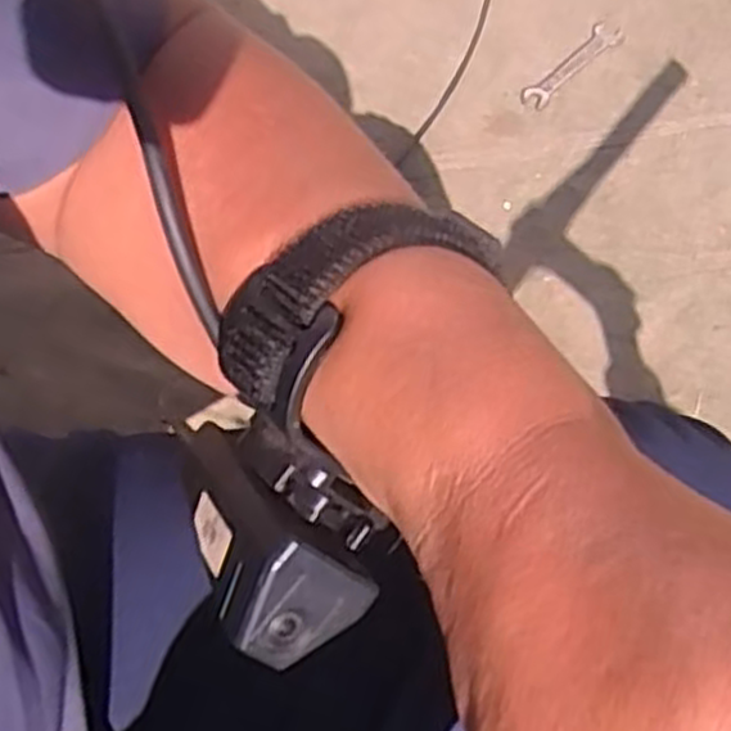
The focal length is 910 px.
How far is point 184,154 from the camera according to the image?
25.3 centimetres

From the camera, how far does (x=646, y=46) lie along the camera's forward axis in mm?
978

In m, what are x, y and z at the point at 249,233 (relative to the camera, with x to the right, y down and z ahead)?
(-0.029, -0.034, 0.238)

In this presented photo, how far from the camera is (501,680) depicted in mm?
153

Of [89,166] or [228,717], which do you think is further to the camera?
[228,717]

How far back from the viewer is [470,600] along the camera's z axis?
0.165 m

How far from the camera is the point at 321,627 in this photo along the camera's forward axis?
23.2cm

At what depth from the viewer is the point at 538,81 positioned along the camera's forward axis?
978 millimetres

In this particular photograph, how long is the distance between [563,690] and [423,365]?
7.1cm

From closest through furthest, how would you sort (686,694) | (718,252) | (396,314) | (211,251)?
1. (686,694)
2. (396,314)
3. (211,251)
4. (718,252)

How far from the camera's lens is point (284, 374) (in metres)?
0.218

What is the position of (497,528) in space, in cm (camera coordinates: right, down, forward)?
(2.4, 2.8, 16.3)

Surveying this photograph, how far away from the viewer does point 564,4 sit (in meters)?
1.025

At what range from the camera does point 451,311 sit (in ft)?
0.659

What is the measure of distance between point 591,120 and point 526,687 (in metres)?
0.884

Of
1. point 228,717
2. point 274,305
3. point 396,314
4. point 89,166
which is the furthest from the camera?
point 228,717

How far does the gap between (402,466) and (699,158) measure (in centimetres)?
82.9

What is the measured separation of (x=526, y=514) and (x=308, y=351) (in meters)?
0.074

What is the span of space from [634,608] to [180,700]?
0.271 meters

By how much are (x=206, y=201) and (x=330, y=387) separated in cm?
7.2

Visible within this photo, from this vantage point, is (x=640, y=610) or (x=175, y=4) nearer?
(x=640, y=610)

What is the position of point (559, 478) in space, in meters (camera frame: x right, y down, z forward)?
(0.035, 0.020, 0.165)
